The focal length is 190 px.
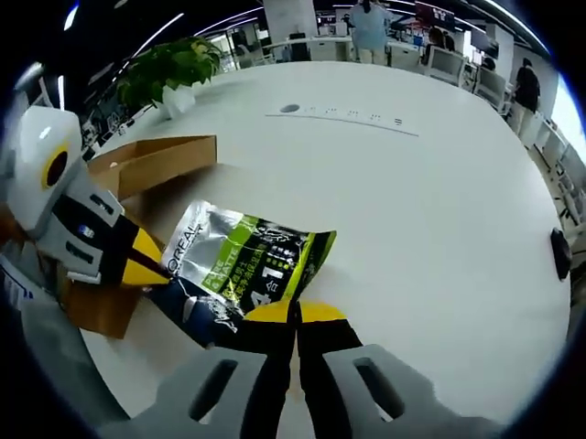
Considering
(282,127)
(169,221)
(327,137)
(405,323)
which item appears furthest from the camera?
(282,127)

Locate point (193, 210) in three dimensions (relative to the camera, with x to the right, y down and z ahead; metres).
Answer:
(-0.103, -0.006, 0.180)

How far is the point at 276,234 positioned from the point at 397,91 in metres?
0.498

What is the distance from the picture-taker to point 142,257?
122mm

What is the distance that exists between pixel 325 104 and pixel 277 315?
0.382 metres

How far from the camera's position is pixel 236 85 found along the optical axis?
1.876 ft

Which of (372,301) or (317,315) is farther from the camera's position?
(372,301)

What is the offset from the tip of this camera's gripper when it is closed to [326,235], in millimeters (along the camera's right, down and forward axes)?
(13, -41, 14)

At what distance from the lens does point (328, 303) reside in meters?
0.143

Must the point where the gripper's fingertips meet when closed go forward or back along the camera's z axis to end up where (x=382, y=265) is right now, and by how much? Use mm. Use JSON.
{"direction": "forward", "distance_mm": 25}

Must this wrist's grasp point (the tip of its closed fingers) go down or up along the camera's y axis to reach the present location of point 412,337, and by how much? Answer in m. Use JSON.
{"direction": "down", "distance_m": 0.043}

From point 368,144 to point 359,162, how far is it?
0.145 feet

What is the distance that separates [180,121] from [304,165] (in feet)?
1.568

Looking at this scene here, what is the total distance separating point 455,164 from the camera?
20.6 centimetres

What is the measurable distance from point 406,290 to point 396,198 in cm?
10.1

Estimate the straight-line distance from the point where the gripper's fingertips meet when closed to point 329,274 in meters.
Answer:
0.035

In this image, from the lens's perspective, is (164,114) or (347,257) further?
(164,114)

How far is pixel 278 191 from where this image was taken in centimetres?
22.0

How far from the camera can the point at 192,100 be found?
0.528 metres

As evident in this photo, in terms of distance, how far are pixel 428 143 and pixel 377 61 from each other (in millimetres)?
2503

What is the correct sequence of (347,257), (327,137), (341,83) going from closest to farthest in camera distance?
(347,257), (327,137), (341,83)

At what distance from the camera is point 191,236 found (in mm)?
166

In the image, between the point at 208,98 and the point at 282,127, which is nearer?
the point at 282,127

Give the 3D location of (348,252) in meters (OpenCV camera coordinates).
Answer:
(0.048, 0.033, 0.166)

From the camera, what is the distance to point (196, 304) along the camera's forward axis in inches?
5.15

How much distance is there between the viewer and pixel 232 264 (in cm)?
14.8

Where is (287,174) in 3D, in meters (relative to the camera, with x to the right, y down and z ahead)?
(-0.009, -0.052, 0.235)
